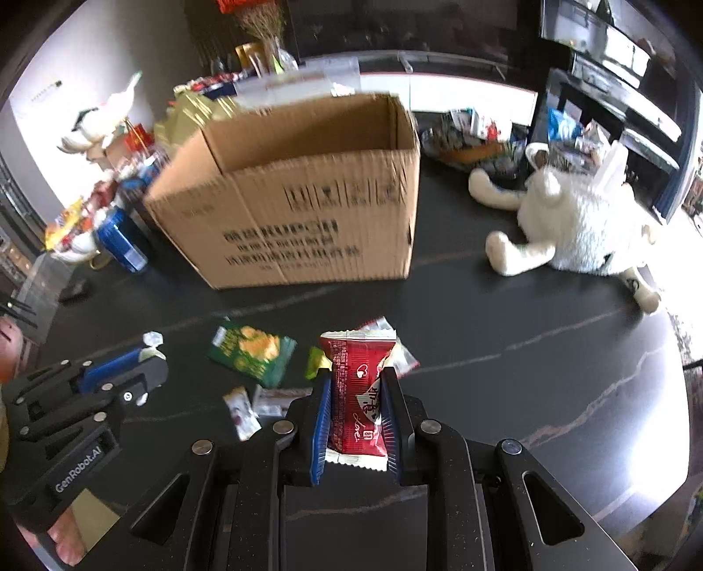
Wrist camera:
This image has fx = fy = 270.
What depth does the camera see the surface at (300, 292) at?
~11 inches.

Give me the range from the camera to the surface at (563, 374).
~8 inches.

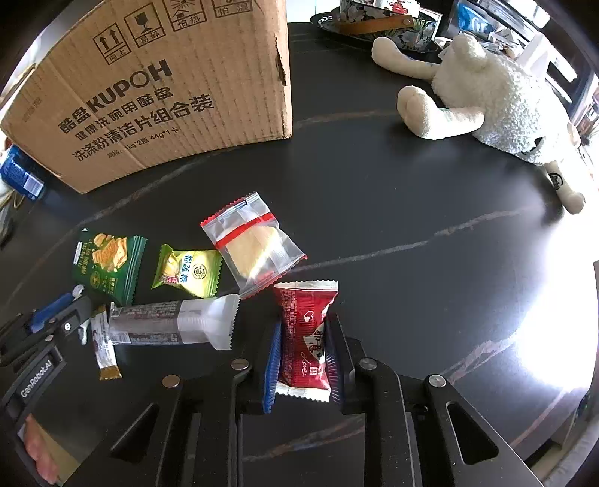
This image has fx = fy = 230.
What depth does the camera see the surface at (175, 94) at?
~4 inches.

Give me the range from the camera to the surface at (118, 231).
~6 inches.

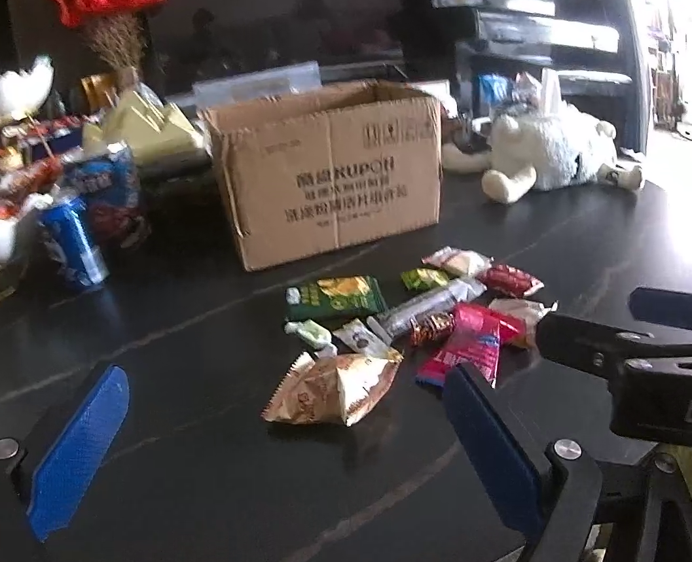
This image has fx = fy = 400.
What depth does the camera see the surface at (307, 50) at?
~63 inches.

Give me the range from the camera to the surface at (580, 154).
~20 inches.

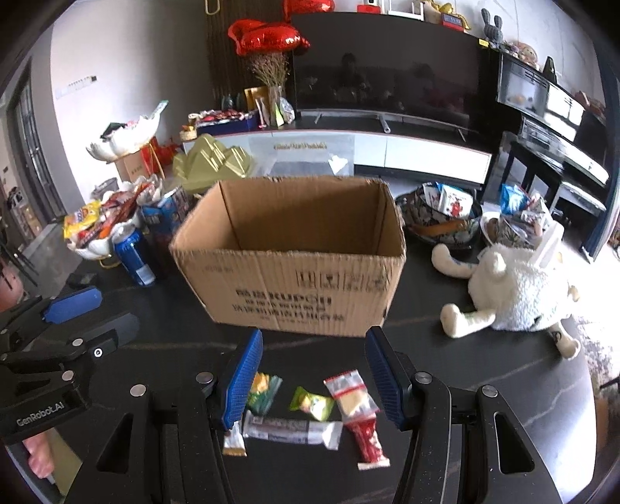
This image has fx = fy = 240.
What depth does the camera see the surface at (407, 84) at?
~42 inches.

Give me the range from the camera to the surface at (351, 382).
~10 inches.

